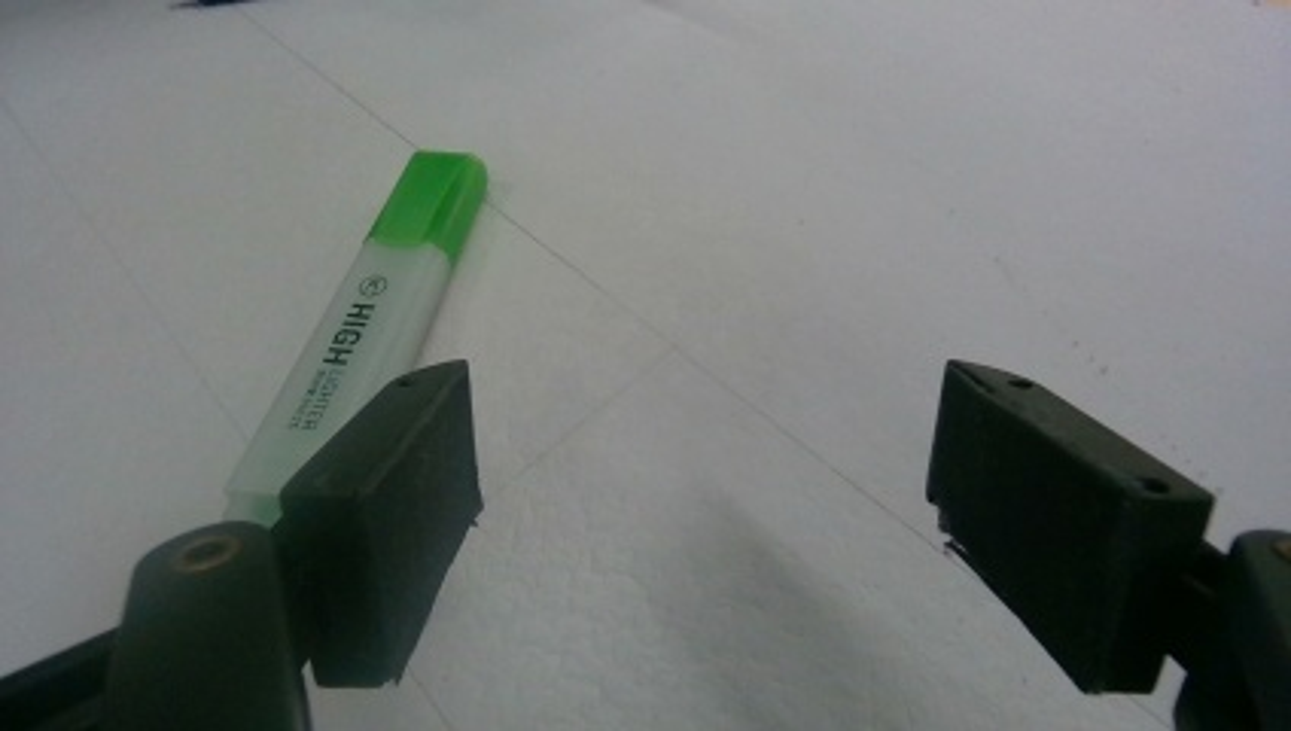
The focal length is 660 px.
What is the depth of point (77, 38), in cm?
26.9
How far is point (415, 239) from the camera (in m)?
0.177
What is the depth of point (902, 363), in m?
0.169
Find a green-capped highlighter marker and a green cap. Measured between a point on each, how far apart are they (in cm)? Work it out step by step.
Green-capped highlighter marker: at (369, 336), depth ≈ 15.7 cm
Green cap: at (436, 196), depth ≈ 18.6 cm
Offset in the image plane ≈ 4.1 cm
Depth offset = 18.6 - 15.7 = 2.9 cm
Distance = √(offset in the image plane² + depth offset²) = √(4.1² + 2.9²) = 5.0 cm
